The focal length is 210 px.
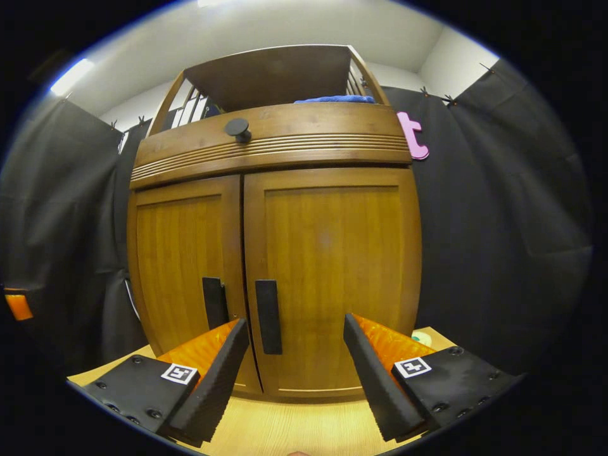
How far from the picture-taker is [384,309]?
0.29 metres

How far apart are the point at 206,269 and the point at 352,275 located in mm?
238

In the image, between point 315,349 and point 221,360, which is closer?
point 221,360

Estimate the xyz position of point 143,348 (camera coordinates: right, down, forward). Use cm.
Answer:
(-62.9, 54.7, 47.3)

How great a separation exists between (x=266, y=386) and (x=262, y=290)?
0.918 ft

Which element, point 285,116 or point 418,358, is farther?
point 285,116

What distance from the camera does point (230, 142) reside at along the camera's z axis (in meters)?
0.32

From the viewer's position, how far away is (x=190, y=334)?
30.2 centimetres

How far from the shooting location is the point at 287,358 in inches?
11.53

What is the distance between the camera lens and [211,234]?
0.31m

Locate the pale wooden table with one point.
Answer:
(288,424)

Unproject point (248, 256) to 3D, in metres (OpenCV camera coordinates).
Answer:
(-0.086, 0.051, 0.305)

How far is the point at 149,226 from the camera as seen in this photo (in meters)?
0.31

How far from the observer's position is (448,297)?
73.5 centimetres

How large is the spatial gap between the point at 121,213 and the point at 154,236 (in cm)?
81.4

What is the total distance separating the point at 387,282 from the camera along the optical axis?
0.29 m

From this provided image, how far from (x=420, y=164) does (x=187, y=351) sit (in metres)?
1.02

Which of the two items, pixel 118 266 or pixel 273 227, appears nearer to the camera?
pixel 273 227
